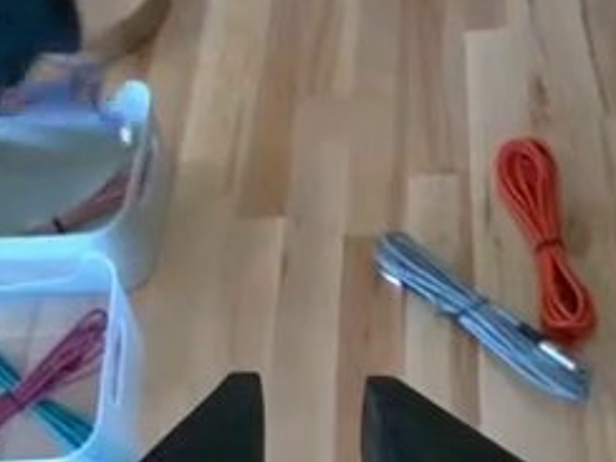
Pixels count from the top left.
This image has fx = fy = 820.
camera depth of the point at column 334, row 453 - 49 cm
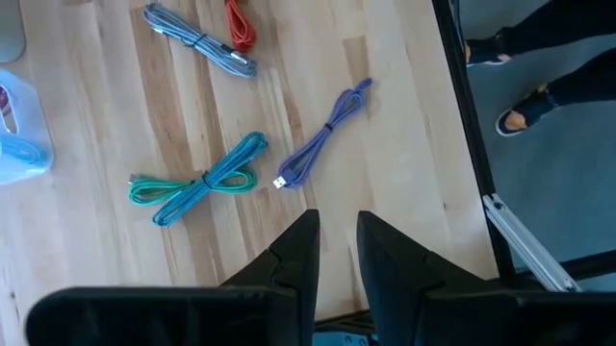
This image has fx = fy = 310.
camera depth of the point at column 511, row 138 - 128 cm
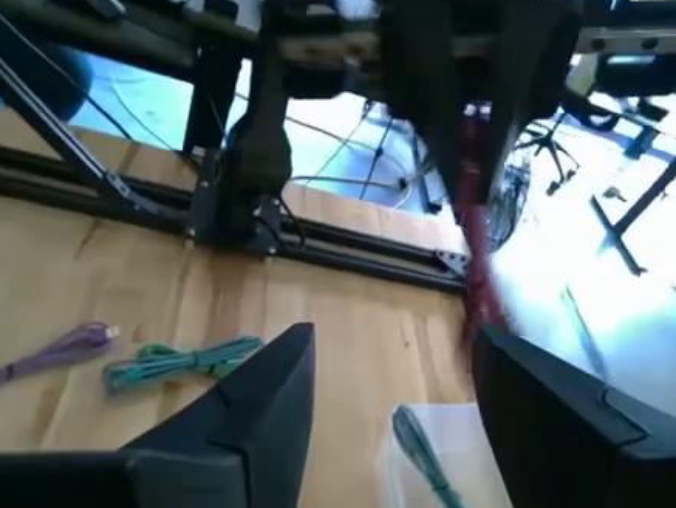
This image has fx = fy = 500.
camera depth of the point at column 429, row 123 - 19 cm
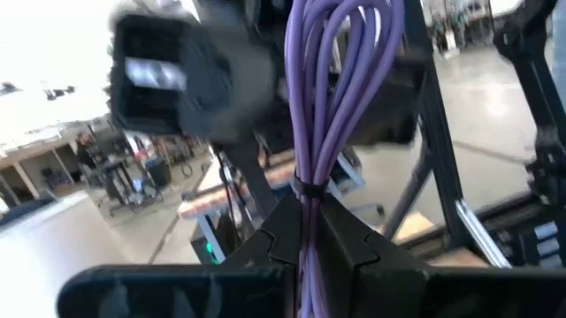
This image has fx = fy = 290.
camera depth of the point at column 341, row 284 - 7 cm
